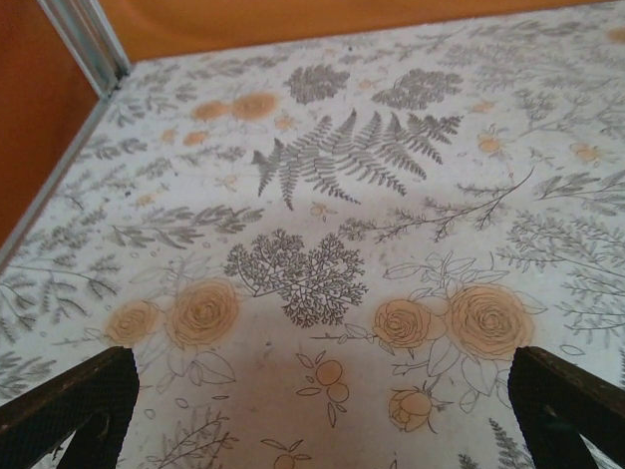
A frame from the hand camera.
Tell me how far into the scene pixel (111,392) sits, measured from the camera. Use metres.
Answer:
Estimated at 0.085 metres.
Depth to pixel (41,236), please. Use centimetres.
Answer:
Roughly 27.3 centimetres from the viewpoint.
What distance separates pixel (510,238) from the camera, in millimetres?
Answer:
212 millimetres from the camera.
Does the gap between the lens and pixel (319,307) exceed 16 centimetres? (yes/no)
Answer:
yes
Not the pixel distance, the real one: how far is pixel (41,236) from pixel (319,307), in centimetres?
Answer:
They're about 21.0 centimetres apart.
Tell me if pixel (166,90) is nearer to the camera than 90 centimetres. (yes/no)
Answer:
yes
